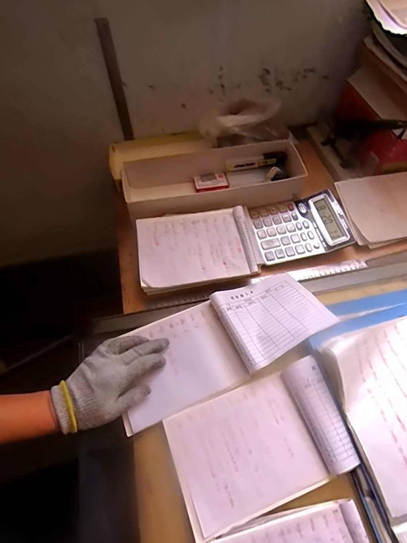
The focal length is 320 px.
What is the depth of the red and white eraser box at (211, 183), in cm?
66.5
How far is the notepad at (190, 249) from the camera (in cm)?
56.3
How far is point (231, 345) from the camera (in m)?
0.469
